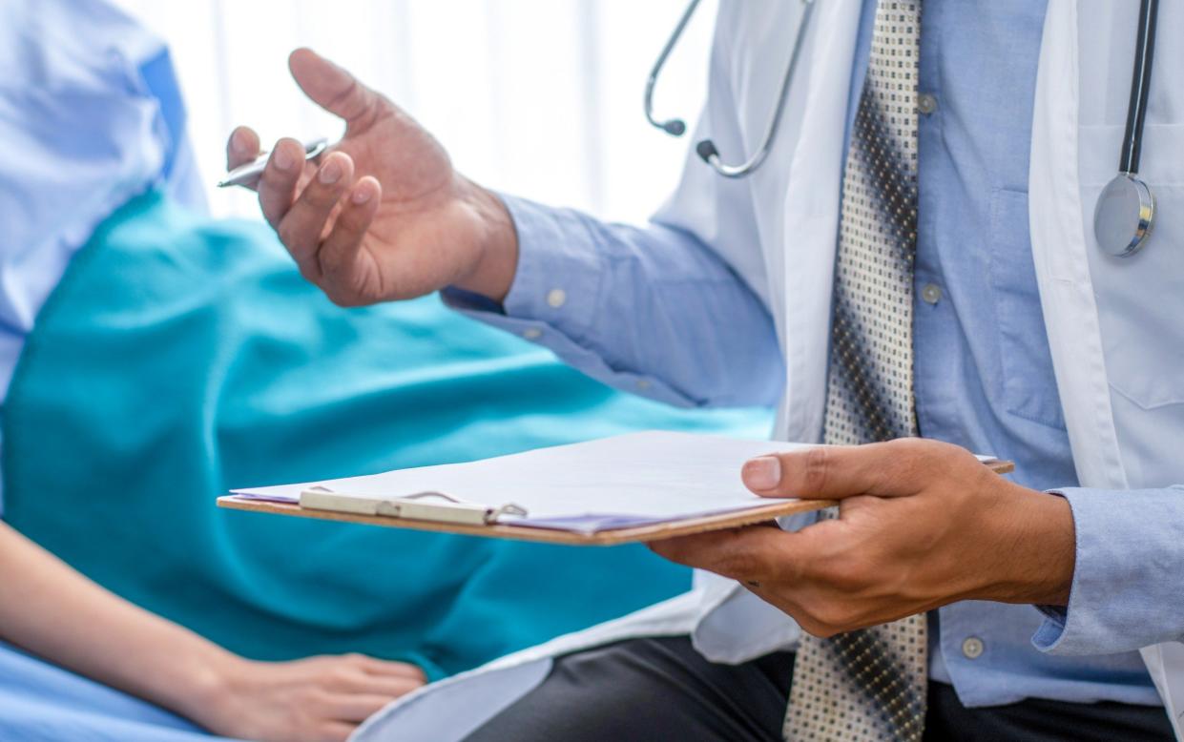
**Actual length of the stethoscope chest piece @ (x=1124, y=216), please. I need it in meters. Just the number.**
0.04

**Give an estimate of the overall length of the clipboard @ (x=490, y=525). I need it in meters. Just the number.**
0.30

